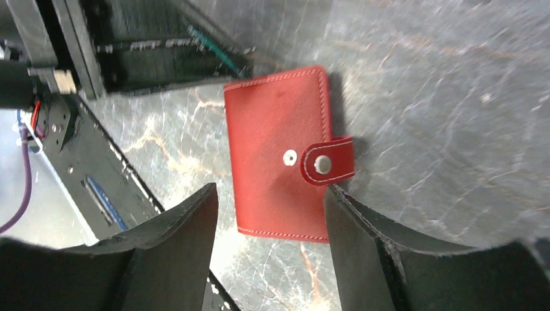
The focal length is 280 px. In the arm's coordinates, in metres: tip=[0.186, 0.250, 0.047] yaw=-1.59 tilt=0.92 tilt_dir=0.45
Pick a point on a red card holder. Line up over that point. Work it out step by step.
Red card holder: at (289, 158)
Where the gripper would land: (296, 179)
Offset right in the picture ≈ -0.004 m
Offset up in the picture ≈ 0.013 m
Picture right, in the arm's axes = (cos(yaw), sin(yaw)) = (cos(-1.59), sin(-1.59)) = (-0.019, -1.000)
Picture up, in the arm's axes = (-sin(yaw), cos(yaw)) = (1.000, -0.019)
Move = offset right * picture right + offset up * picture up = -0.004 * (-0.019, -1.000) + 0.013 * (1.000, -0.019) = (0.013, 0.004) m
Goal = tip + move = (0.186, 0.250) + (0.013, 0.004) = (0.199, 0.254) m
Length of the move = sqrt(0.013^2 + 0.004^2) = 0.014 m
Lined up before the move (within 0.02 m)? 0.014 < 0.02, so yes
